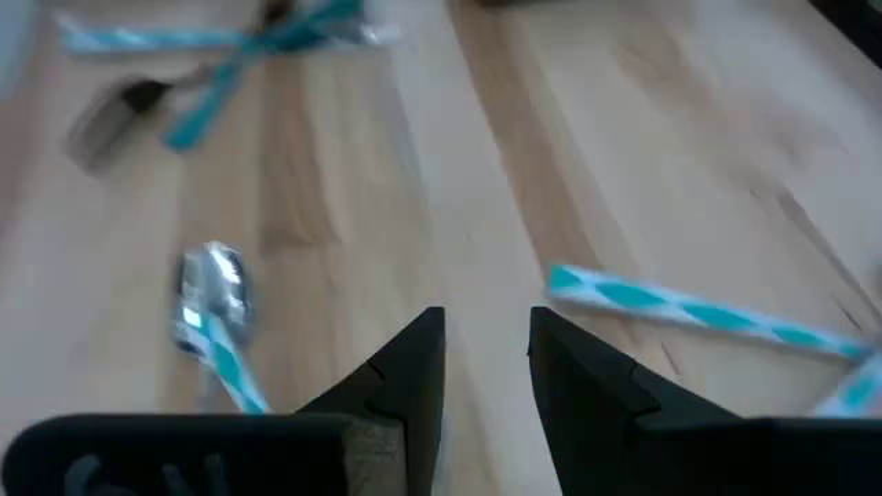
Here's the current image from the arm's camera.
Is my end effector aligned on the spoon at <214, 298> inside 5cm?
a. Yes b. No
b.
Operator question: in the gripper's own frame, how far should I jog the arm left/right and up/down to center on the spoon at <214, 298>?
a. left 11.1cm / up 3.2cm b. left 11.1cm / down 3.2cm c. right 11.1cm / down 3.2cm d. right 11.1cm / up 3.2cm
b.
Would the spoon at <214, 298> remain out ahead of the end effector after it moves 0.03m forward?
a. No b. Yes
b.
